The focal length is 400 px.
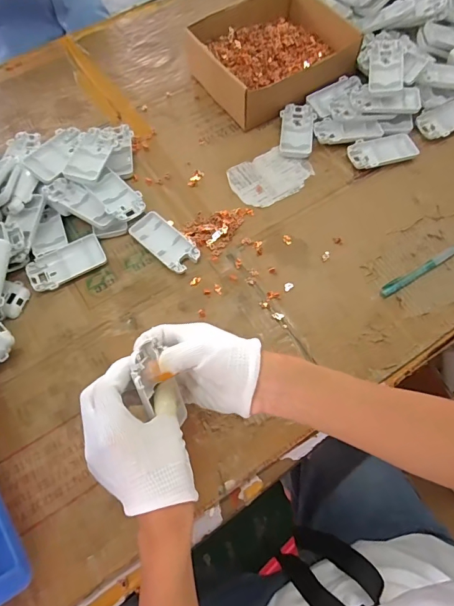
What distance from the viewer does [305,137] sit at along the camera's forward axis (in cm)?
58.2

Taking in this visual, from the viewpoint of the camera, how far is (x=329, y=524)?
1.817 ft

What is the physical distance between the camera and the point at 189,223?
533 mm

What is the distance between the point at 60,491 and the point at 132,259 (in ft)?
0.902

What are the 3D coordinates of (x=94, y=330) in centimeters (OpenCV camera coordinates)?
(-15.9, 3.2, 47.9)

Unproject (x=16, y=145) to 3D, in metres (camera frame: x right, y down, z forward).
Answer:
(-0.307, -0.230, 0.586)

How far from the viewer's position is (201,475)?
0.420 m

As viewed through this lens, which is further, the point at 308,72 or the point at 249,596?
the point at 308,72

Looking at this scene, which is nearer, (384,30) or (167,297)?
(167,297)

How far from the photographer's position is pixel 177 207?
21.55 inches

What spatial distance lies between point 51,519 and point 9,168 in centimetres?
41.8

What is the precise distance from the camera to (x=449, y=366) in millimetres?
749

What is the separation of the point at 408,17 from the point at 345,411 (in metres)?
0.638

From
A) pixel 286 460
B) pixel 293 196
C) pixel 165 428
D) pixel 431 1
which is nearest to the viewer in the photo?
pixel 165 428

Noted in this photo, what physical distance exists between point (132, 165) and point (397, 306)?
1.303 ft

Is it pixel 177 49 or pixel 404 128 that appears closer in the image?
pixel 404 128

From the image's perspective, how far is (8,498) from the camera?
410 mm

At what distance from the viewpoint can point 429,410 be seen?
359 mm

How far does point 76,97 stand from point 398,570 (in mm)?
762

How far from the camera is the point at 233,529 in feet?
3.305

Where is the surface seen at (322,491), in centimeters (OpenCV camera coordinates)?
(13.7, 27.1, 58.1)

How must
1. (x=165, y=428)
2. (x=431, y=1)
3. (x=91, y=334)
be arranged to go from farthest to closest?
1. (x=431, y=1)
2. (x=91, y=334)
3. (x=165, y=428)

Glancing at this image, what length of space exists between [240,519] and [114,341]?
0.756 meters
